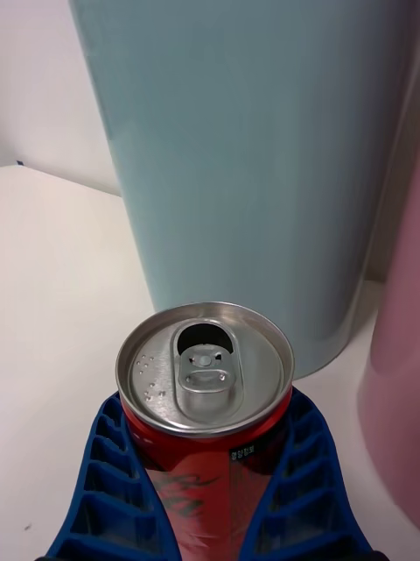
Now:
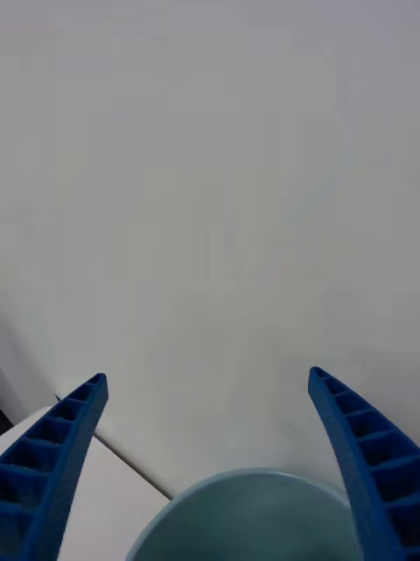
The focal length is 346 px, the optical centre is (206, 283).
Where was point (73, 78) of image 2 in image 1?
out of view
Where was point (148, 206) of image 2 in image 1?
out of view
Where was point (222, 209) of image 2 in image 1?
out of view
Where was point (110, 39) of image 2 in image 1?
out of view
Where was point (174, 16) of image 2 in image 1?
out of view
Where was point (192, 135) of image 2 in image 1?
out of view
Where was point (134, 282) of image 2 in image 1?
out of view
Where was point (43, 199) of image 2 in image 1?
out of view
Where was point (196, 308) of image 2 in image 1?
out of view
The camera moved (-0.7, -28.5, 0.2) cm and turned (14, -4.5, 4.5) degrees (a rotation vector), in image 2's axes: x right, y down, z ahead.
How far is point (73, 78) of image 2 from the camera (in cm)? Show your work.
Same point in image 1: out of view, so can't triangulate
Estimated depth ≈ 23.5 cm
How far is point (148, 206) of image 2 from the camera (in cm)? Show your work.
Same point in image 1: out of view, so can't triangulate
Estimated depth ≈ 23.7 cm
